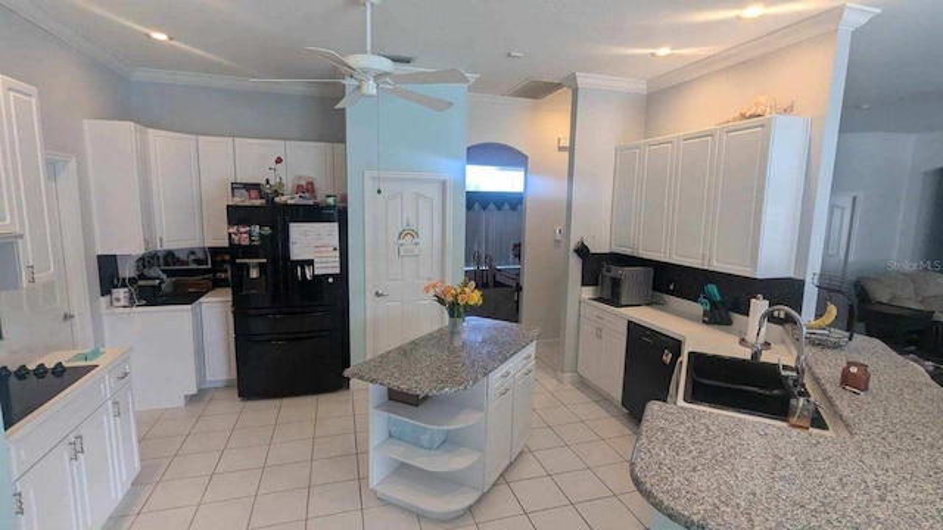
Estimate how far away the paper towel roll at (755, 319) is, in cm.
287.7
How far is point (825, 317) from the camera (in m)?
2.617
